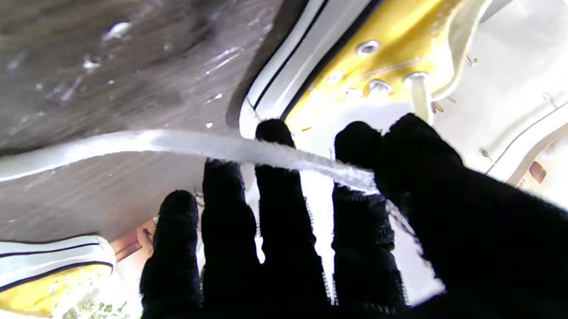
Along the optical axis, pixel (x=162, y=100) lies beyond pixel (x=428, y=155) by 1.9 inches.
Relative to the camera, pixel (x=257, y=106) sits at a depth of 7.2 inches.
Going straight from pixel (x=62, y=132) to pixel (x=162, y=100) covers 1.6 inches.
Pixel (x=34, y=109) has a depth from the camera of 3.2 inches.
